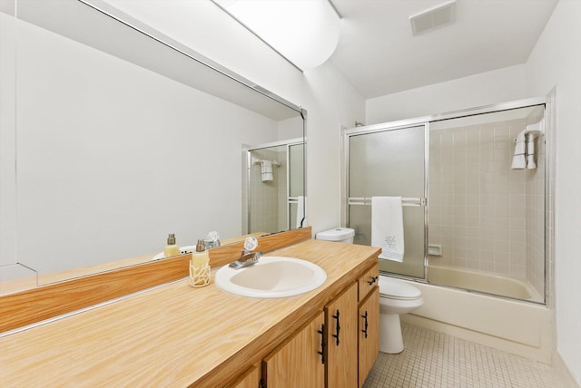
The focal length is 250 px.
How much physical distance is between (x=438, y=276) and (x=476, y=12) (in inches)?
91.0

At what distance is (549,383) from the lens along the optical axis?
1455mm

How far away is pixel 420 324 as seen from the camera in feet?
6.84

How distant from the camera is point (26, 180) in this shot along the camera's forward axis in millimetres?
663

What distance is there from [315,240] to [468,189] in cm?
188

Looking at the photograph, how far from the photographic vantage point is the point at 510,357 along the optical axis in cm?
171

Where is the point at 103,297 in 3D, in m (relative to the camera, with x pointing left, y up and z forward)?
(0.59, -0.32, 0.77)

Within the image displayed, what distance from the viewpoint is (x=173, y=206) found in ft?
3.26

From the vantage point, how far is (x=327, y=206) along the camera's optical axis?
220 cm

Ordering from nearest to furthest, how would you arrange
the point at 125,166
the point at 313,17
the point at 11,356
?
the point at 11,356, the point at 125,166, the point at 313,17

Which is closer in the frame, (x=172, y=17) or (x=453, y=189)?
(x=172, y=17)

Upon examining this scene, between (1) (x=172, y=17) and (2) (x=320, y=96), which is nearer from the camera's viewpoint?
(1) (x=172, y=17)

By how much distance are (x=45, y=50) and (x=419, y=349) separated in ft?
8.20

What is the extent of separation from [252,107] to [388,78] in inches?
72.4

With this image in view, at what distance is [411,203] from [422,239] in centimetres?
34

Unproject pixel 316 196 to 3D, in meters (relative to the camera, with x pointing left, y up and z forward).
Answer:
(-0.21, -0.02, 2.02)

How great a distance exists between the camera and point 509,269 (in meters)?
2.34

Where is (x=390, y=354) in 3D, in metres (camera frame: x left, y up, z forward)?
(-0.71, -1.13, 1.73)

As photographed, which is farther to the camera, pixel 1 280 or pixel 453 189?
pixel 453 189

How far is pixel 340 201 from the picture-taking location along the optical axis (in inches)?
96.7

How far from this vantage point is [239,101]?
4.25 ft

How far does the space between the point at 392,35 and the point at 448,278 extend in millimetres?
2343

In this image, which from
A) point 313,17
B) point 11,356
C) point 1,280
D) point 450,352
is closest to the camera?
point 11,356
